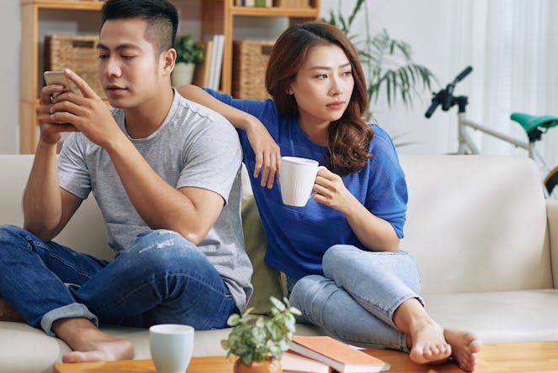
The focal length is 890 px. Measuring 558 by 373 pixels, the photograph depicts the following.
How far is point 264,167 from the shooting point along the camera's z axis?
2.10 meters

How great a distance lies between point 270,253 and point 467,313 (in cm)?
51

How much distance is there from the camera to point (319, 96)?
2161mm

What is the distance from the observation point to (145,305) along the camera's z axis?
185cm

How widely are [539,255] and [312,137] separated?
32.3 inches

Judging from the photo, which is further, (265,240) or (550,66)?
(550,66)

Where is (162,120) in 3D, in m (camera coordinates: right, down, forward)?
(-0.27, -0.15, 2.07)

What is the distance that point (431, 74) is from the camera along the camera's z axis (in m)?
4.47

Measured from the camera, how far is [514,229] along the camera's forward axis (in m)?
2.58

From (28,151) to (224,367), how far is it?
276 cm

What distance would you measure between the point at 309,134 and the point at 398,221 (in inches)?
12.3

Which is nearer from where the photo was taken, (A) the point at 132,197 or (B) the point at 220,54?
(A) the point at 132,197

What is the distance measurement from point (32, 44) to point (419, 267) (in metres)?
2.26

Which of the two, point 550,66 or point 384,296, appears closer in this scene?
point 384,296

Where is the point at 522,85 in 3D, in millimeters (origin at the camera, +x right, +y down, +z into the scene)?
(1316, -544, 4834)

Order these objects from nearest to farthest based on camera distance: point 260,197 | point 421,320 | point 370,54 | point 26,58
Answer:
1. point 421,320
2. point 260,197
3. point 26,58
4. point 370,54

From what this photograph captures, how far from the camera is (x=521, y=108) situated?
4.83m

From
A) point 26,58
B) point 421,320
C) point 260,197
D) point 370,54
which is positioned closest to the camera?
point 421,320

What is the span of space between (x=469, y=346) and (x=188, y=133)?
81cm

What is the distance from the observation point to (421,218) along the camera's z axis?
250 centimetres

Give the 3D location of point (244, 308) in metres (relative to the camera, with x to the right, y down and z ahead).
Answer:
(-0.08, 0.28, 2.05)

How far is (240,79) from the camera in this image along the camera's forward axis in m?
4.21

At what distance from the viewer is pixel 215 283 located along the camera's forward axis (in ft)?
6.21
